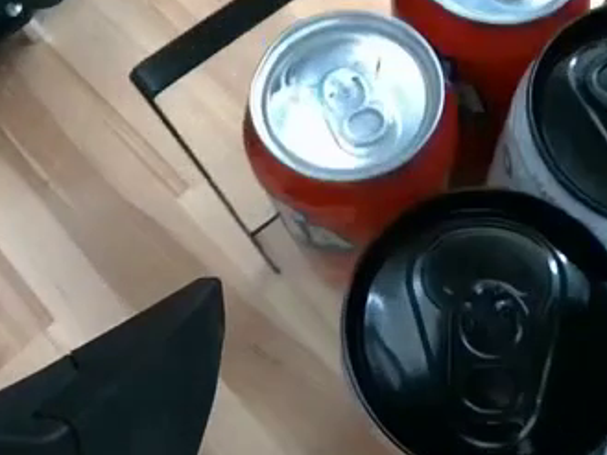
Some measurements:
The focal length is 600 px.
### Where is the black-topped can at column 480, row 328 relative to my fingertips, in my own frame? Roughly is fine.
1 cm to the right / 1 cm down / 0 cm back

